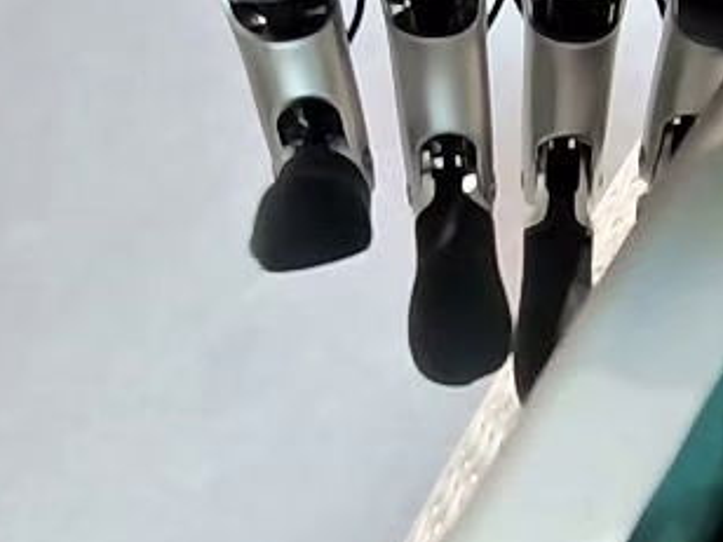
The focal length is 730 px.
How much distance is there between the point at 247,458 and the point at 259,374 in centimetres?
8.2

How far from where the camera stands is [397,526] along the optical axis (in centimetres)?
66.1

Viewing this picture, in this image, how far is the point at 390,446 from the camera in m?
0.659

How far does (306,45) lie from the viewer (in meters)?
0.125

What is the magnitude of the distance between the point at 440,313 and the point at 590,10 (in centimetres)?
6.7

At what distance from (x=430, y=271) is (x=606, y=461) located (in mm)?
71

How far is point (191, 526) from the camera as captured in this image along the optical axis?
0.757m

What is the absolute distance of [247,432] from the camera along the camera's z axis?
0.722m

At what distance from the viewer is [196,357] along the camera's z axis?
0.739 m

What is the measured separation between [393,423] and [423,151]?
1.749ft

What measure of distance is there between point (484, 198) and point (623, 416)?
0.240 feet

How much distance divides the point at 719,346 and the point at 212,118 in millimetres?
662

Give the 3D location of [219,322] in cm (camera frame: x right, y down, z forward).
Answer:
(-12.6, 4.8, 72.5)

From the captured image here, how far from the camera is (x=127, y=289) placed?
763mm

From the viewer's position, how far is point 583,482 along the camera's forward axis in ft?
0.298

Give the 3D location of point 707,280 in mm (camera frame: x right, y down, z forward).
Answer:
(47, 1, 94)

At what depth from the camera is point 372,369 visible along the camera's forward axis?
2.171 feet

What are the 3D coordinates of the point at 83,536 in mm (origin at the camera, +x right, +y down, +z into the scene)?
(-268, 265, 813)
